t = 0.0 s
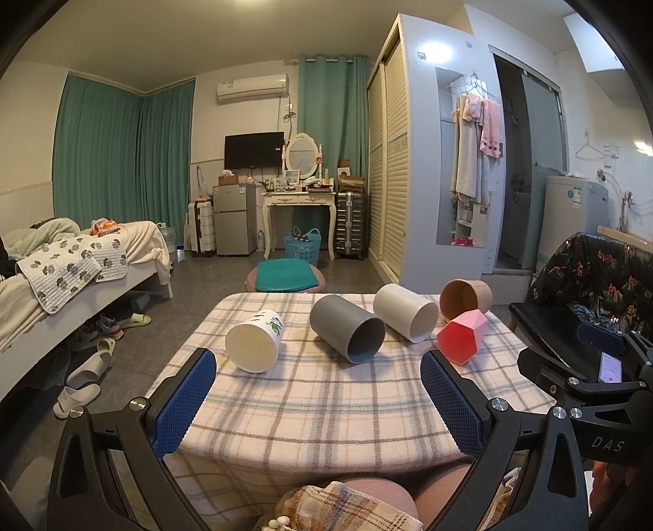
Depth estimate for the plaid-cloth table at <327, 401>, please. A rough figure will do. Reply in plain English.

Depth: 0.3 metres.

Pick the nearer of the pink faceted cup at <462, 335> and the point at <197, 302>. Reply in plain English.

The pink faceted cup at <462, 335>, by the look of it.

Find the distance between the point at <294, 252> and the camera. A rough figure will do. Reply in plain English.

About 2.2 metres.

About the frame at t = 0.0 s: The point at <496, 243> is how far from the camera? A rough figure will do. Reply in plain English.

1.4 metres.

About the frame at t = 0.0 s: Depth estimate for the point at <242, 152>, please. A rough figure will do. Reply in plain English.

2.6 metres.

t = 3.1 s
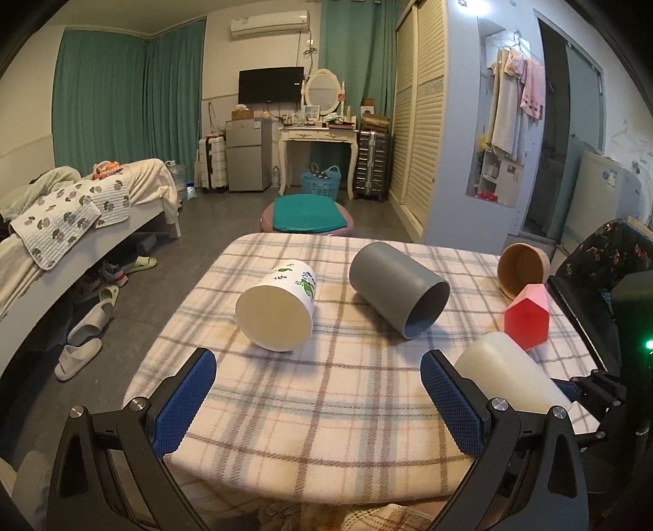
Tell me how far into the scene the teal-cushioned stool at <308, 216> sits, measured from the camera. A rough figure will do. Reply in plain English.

Roughly 0.7 metres from the viewpoint.

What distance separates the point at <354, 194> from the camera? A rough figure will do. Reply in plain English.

The depth is 2.4 metres.

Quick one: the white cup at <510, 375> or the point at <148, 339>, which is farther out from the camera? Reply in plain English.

The point at <148, 339> is farther.

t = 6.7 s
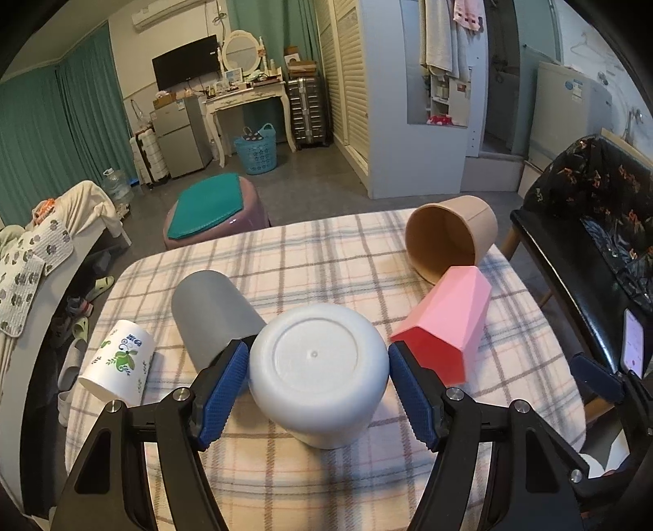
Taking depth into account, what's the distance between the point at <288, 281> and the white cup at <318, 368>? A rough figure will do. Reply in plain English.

Close to 0.2 metres.

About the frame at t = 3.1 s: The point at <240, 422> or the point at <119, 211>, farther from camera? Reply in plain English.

Probably the point at <119, 211>.

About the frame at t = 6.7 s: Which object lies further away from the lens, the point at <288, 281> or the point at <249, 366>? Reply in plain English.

I'd go with the point at <288, 281>.

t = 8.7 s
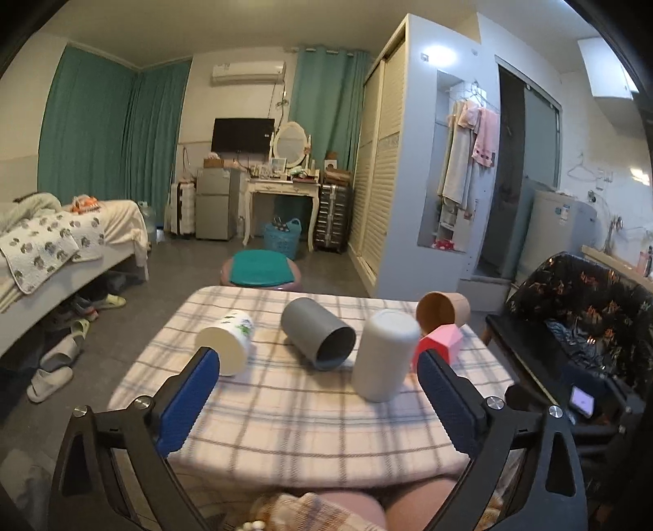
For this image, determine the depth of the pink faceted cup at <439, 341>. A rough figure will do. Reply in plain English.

Looks like 0.3 metres.

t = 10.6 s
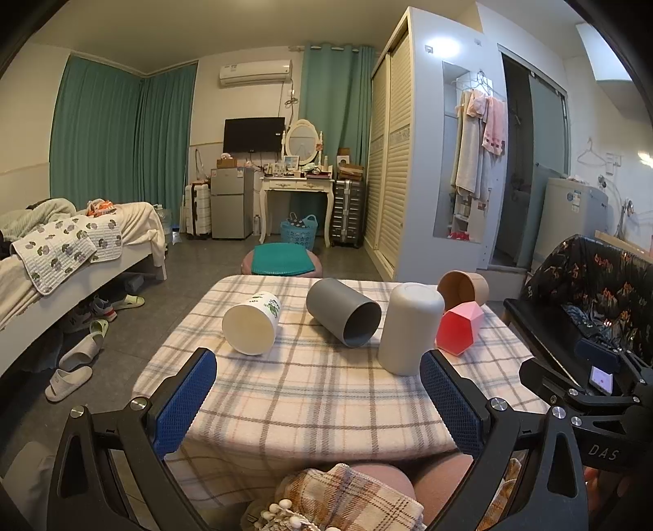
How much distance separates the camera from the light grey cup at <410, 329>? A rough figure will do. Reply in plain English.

The depth is 0.3 metres.

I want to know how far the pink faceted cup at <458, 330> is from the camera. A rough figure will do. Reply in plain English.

I'd say 0.3 metres.

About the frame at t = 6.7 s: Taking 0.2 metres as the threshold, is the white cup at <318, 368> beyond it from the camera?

No

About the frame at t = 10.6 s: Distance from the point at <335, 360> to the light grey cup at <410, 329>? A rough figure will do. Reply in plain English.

Roughly 0.1 metres.

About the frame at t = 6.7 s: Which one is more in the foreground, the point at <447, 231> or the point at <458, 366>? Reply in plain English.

The point at <458, 366>, it seems.

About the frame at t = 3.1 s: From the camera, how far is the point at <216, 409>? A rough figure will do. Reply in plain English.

Approximately 0.2 metres.

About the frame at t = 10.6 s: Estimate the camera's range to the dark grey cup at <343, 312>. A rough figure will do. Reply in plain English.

The depth is 0.3 metres.

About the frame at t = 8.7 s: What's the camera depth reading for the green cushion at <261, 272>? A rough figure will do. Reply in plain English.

0.7 metres or so.

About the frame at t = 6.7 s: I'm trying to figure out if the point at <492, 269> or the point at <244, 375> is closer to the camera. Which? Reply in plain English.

Looks like the point at <244, 375>.

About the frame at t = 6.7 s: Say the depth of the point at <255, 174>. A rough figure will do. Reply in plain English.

Roughly 1.9 metres.

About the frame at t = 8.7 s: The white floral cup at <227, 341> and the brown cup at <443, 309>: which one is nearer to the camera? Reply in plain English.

That's the white floral cup.

